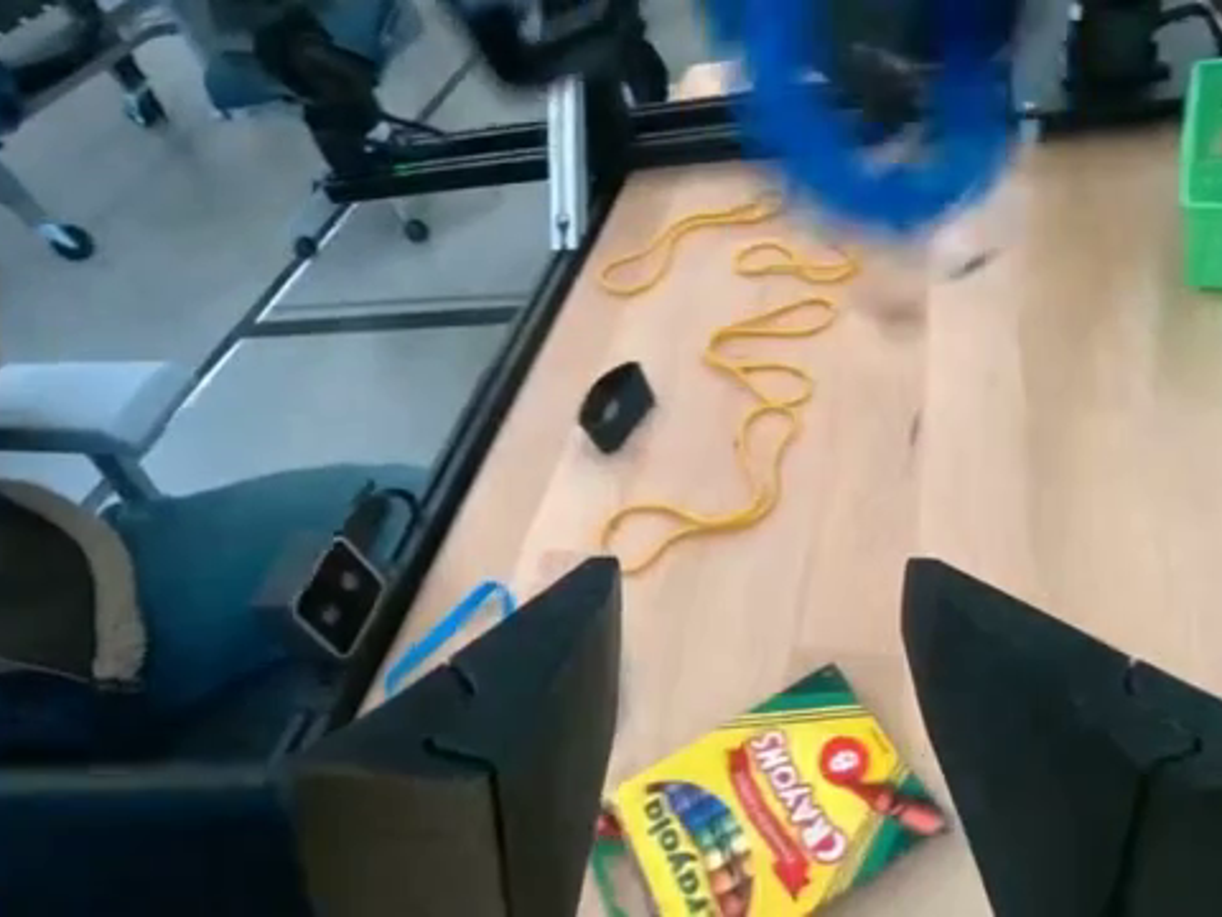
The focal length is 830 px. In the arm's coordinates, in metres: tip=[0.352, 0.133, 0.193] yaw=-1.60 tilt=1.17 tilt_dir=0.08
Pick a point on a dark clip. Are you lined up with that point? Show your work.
Dark clip: pixel (617, 403)
Spot straight below the gripper: below the image
Error right in the image ~ -0.102 m
Error up in the image ~ 0.269 m
Image right, in the arm's axes = (cos(yaw), sin(yaw)) = (cos(-1.60), sin(-1.60)) = (-0.029, -1.000)
Image up, in the arm's axes = (-sin(yaw), cos(yaw)) = (1.000, -0.029)
Move = error right * image right + error up * image up = -0.102 * (-0.029, -1.000) + 0.269 * (1.000, -0.029) = (0.272, 0.094) m
New position = tip + move = (0.352, 0.133) + (0.272, 0.094) = (0.624, 0.227) m
Length of the move = sqrt(0.272**2 + 0.094**2) = 0.288 m
Lined up (within 0.02 m)? 0.288 >= 0.02, so no
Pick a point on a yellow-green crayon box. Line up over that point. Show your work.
Yellow-green crayon box: pixel (777, 813)
Spot straight below the gripper: below the image
Error right in the image ~ -0.032 m
Error up in the image ~ 0.052 m
Image right, in the arm's axes = (cos(yaw), sin(yaw)) = (cos(-1.60), sin(-1.60)) = (-0.029, -1.000)
Image up, in the arm's axes = (-sin(yaw), cos(yaw)) = (1.000, -0.029)
Move = error right * image right + error up * image up = -0.032 * (-0.029, -1.000) + 0.052 * (1.000, -0.029) = (0.053, 0.030) m
New position = tip + move = (0.352, 0.133) + (0.053, 0.030) = (0.405, 0.163) m
Length of the move = sqrt(0.053**2 + 0.030**2) = 0.061 m
Lined up before the move (within 0.02 m)? 0.061 >= 0.02, so no
